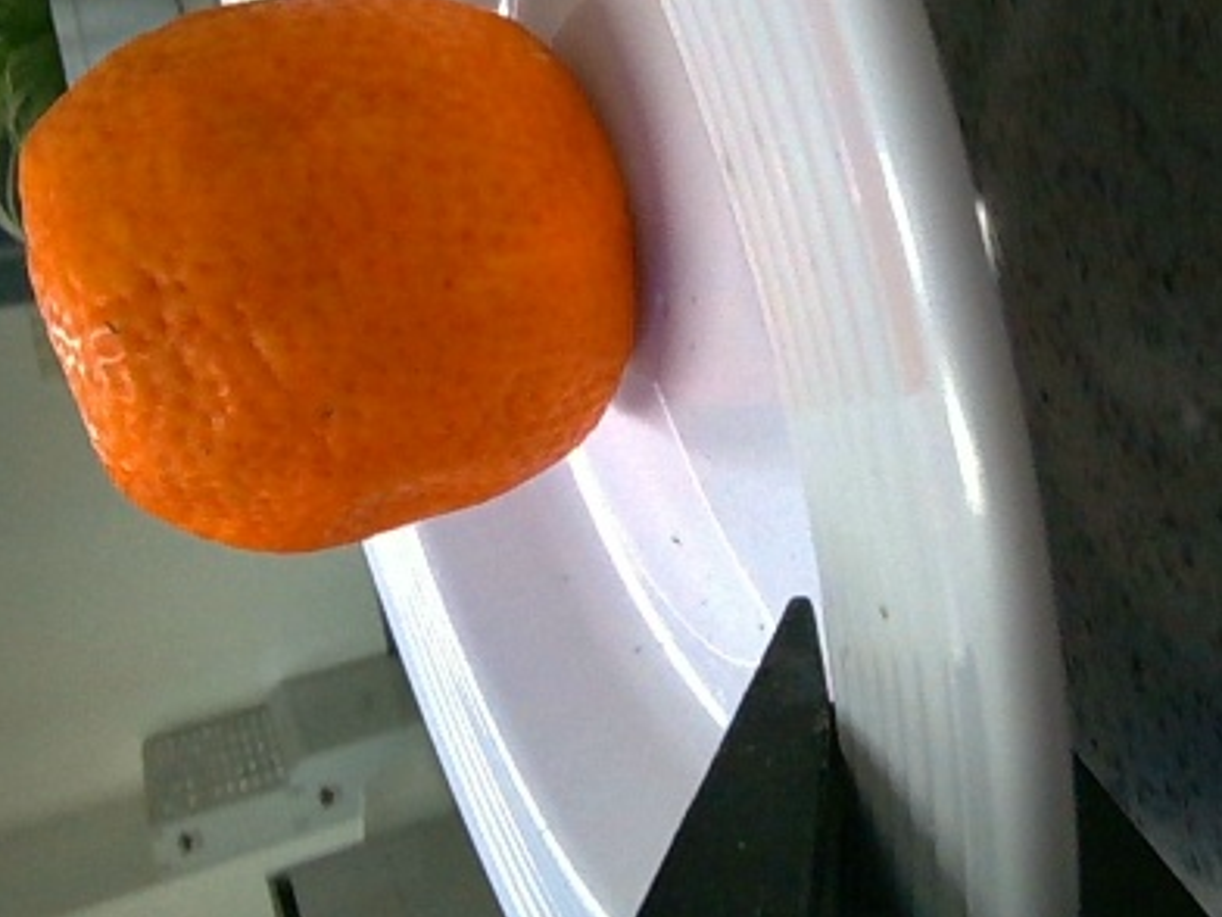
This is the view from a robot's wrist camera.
> I'd like to know the width of the orange. Tell me briefly.
Just about 2.5 inches.
> I'm trying to tell which is farther from the camera, the plate or the orange. Answer in a sentence.
The orange lies farther out.
